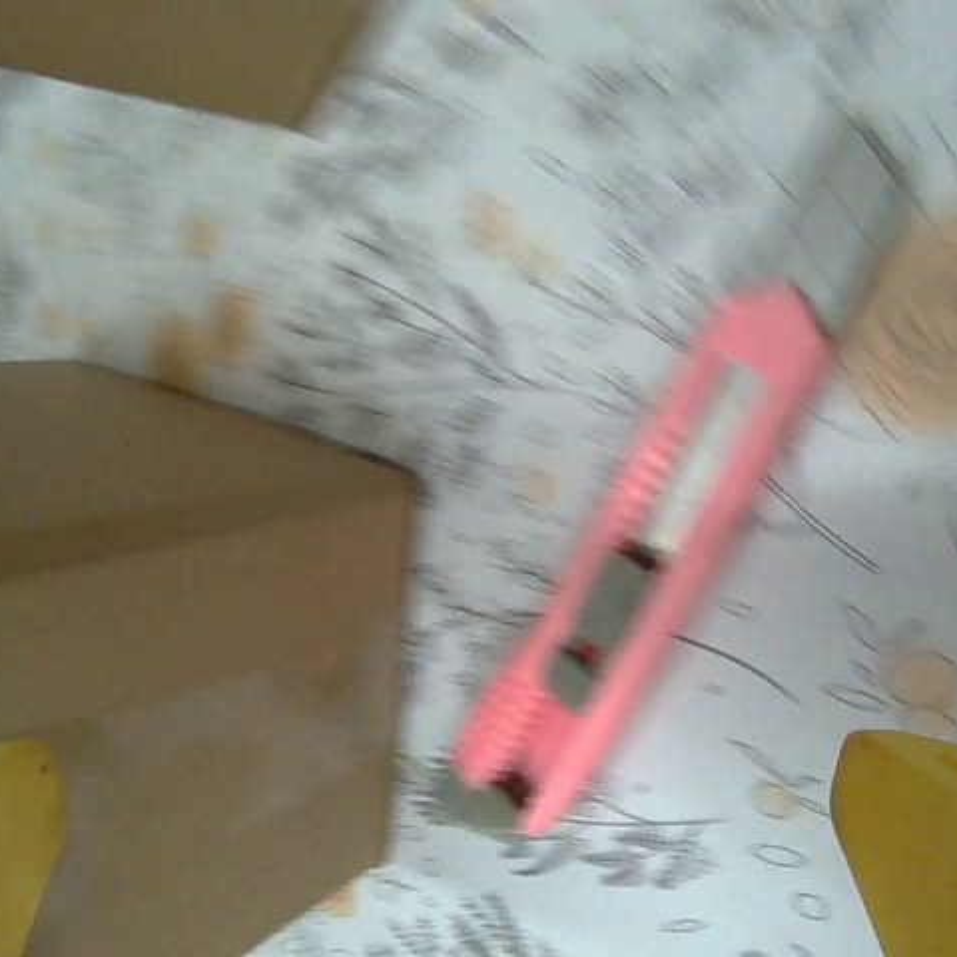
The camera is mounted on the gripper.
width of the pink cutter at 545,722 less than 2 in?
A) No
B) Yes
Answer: B
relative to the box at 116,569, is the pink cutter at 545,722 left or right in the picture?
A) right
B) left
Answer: A
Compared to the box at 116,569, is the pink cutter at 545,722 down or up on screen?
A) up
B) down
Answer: B
